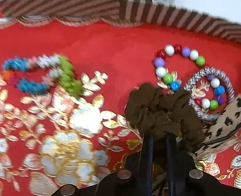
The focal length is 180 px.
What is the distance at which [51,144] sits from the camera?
0.506ft

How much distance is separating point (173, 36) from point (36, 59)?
14.1 centimetres

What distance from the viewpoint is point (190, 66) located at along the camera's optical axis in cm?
17.3

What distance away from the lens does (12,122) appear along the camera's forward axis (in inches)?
6.17

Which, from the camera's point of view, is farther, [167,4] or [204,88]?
[204,88]

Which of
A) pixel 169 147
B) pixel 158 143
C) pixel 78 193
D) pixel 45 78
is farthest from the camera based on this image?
pixel 45 78

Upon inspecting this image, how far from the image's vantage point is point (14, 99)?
161 millimetres

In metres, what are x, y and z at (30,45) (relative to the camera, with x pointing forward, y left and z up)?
(0.173, 0.098, 0.054)

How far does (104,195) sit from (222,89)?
0.15 meters

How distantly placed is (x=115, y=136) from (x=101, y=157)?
23 millimetres

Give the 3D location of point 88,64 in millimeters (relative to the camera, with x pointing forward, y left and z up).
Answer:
(170, 31, 31)

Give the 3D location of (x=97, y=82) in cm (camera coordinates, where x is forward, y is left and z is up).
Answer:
(16.7, 2.1, 1.4)

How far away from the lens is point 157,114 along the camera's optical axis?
0.456ft

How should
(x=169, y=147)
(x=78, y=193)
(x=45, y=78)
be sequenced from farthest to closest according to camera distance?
1. (x=45, y=78)
2. (x=169, y=147)
3. (x=78, y=193)

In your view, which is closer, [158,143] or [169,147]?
[169,147]

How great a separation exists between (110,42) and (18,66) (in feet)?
0.32

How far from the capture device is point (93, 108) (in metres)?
0.16

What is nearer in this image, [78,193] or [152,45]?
[78,193]

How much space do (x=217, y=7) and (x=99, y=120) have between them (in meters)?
0.20

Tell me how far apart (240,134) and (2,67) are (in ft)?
0.87

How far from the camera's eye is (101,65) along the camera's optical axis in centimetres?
17.0

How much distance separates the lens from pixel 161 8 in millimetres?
149

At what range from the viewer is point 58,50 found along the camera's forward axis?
172 mm
